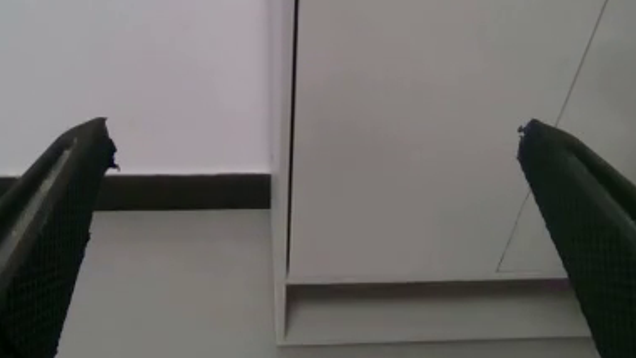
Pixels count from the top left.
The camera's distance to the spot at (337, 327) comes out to 59 cm.
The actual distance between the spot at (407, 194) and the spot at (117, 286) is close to 36 cm.
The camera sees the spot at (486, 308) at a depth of 63 cm.
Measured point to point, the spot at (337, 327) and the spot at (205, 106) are 29 cm apart.
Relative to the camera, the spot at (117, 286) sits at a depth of 61 cm.
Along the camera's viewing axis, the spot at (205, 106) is 61 cm out.
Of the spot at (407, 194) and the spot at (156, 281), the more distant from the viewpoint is the spot at (156, 281).
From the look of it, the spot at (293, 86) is 37 cm from the camera.
